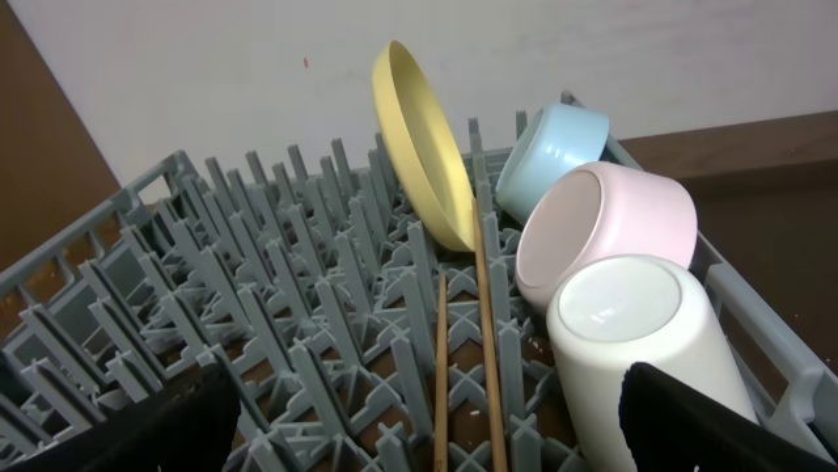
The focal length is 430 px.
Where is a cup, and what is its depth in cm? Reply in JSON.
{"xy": [643, 333], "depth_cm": 13.9}
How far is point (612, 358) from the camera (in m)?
0.14
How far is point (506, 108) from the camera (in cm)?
56.9
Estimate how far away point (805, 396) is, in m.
0.15
